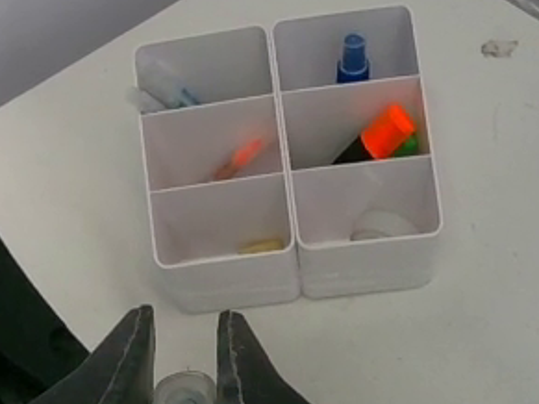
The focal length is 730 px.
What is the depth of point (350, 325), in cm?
50.4
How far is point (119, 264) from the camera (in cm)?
56.1
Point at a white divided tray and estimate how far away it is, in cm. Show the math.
Location: (263, 89)
Opposite edges: (274, 26), (305, 293)
Size in the image = sqrt((305 - 274)**2 + (293 - 26)**2) = 269 px
True size ~ 18.4 cm
Depth = focal length * true size / size in the image = 730 * 18.4 / 269 = 49.9 cm
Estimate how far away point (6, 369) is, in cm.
17.9
